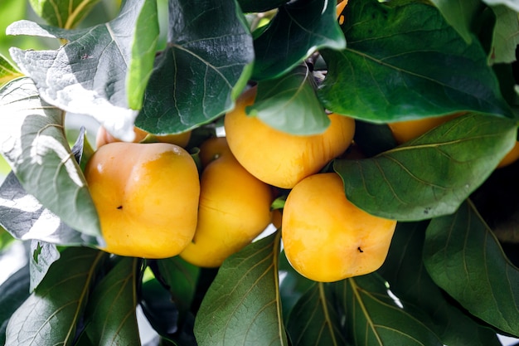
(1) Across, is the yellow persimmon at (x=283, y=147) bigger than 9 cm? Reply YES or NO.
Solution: NO.
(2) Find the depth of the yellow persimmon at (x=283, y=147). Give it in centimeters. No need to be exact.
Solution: Approx. 46 cm.
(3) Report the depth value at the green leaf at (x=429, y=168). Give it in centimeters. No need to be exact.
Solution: Approx. 44 cm.
